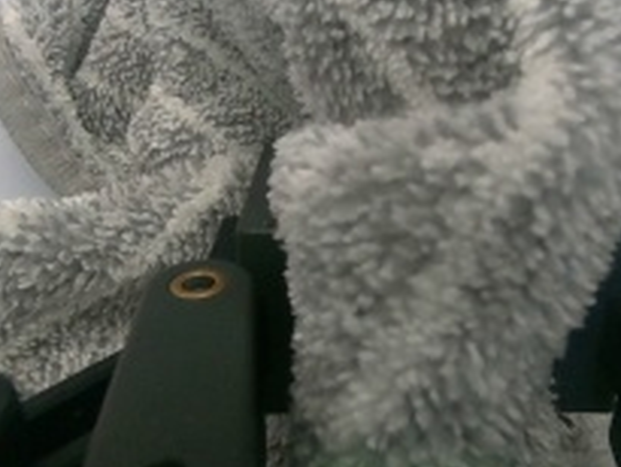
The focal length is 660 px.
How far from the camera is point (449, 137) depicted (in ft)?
0.232

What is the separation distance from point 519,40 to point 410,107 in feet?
0.046

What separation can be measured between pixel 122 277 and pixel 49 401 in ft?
0.105

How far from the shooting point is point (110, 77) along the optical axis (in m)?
0.128

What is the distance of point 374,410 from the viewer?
0.240 ft

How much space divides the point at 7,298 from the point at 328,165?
0.054 m

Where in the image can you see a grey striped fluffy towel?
(455,116)

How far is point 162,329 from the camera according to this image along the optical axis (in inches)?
2.85

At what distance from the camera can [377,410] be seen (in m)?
0.073

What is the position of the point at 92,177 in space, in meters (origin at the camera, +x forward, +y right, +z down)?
(0.126, -0.040, -0.011)

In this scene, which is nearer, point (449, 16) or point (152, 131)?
point (449, 16)

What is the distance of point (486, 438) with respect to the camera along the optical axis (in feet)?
0.240

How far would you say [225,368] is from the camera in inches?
2.61

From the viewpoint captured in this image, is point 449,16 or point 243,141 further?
point 243,141

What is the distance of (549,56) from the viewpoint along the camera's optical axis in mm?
68

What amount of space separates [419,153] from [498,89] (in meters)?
0.011

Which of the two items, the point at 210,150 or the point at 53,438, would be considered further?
the point at 210,150

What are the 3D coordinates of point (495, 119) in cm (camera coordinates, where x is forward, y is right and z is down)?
(6.9, 2.0, -1.2)
